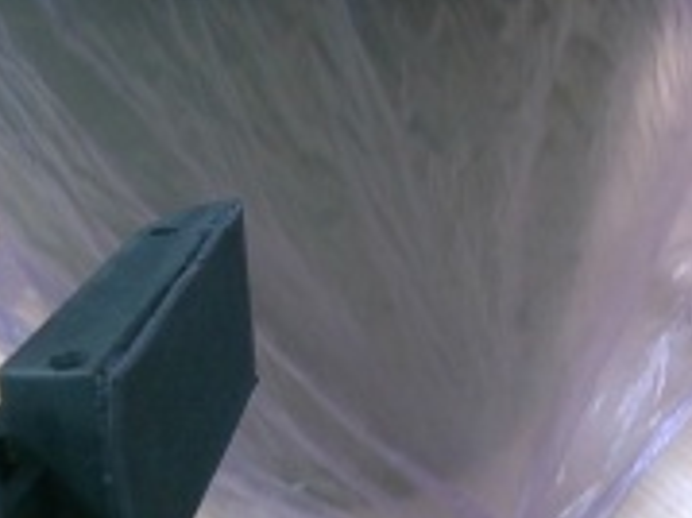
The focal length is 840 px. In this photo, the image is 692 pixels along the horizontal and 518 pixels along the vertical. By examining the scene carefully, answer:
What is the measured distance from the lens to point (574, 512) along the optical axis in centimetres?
25.2

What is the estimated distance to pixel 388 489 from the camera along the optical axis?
0.786ft

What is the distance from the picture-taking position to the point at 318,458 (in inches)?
9.21

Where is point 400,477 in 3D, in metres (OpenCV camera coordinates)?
(0.016, 0.059, 0.236)

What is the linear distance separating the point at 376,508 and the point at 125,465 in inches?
7.25

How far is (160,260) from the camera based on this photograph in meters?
0.087

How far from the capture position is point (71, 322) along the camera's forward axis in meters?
0.076

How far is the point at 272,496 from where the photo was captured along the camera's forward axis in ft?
0.817

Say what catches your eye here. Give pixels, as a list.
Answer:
- bin [423, 164]

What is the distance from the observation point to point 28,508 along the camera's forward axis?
0.068m

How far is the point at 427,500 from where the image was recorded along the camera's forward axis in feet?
0.795

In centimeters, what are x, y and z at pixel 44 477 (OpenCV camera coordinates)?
(-2.3, 1.7, 7.0)
